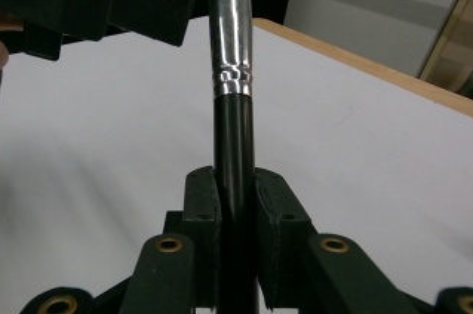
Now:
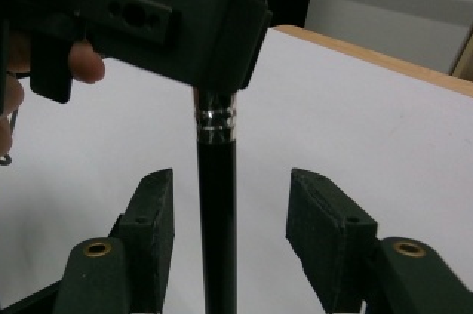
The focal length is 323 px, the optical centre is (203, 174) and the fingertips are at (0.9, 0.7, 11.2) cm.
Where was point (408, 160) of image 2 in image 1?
[349, 148]
